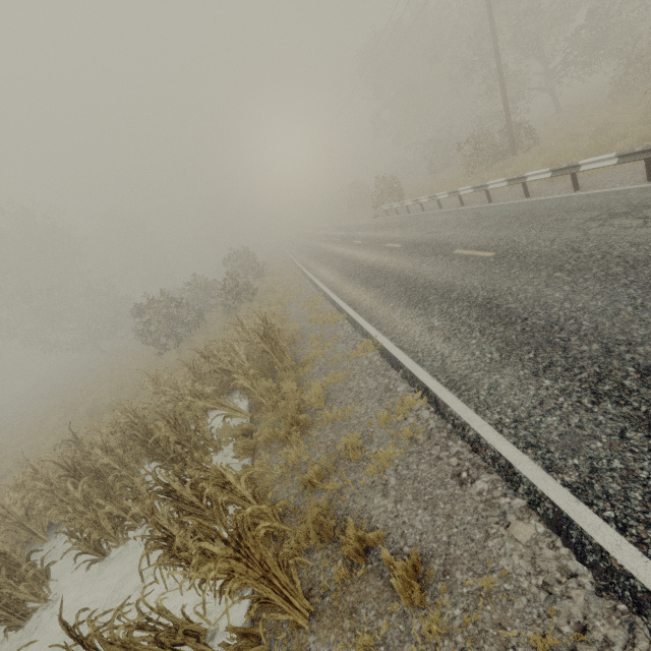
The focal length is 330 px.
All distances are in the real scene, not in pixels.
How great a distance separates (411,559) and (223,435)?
5.23 m

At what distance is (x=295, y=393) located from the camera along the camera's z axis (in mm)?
7371

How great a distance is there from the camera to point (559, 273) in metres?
6.05

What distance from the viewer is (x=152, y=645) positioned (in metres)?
3.84

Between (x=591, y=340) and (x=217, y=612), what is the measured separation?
6542mm

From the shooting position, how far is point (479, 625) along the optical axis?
8.83 ft

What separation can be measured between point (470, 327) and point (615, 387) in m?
2.59

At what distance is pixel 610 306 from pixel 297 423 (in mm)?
5423

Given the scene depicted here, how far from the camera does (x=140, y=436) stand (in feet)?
26.2

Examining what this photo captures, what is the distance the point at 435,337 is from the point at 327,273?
440 inches

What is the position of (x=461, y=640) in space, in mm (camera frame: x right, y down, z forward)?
(1112, 2579, 2666)

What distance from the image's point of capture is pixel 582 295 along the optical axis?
5.20 m

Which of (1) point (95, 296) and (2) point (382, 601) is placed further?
(1) point (95, 296)

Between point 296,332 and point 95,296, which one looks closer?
point 296,332

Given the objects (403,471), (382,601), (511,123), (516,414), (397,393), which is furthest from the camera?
(511,123)

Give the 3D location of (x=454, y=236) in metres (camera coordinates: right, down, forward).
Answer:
(4.46, -3.08, 11.28)

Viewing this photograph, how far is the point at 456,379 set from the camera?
5113mm

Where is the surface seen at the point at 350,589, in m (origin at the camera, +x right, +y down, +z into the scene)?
(0.26, 2.73, 3.36)

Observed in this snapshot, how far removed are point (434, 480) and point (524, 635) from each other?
1.58 meters

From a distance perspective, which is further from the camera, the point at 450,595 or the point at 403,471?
the point at 403,471

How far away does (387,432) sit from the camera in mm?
5125

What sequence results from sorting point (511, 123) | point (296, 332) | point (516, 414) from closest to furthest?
point (516, 414) < point (296, 332) < point (511, 123)

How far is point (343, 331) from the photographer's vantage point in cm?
959
